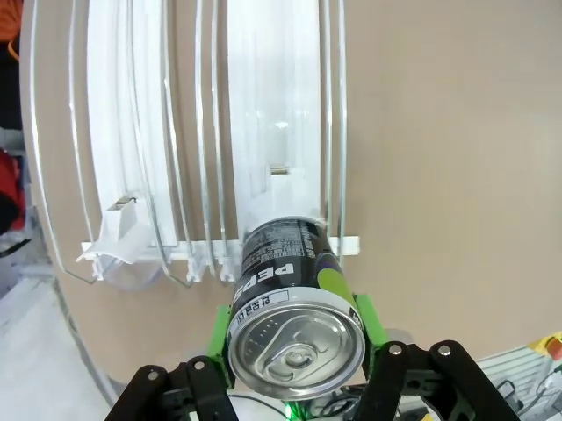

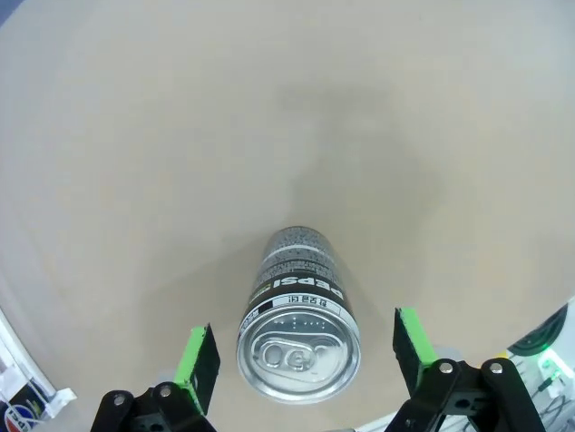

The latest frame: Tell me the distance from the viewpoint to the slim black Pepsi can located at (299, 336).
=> Estimated at 12.2 cm.
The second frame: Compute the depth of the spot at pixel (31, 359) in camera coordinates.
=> Roughly 29.8 cm.
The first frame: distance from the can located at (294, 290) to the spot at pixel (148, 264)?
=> 19.6 cm or so.
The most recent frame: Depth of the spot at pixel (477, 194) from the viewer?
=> Depth: 24.9 cm.
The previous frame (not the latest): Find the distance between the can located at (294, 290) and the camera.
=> Somewhere near 11.6 cm.
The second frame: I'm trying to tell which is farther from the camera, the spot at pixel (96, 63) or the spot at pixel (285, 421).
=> The spot at pixel (285, 421) lies farther out.
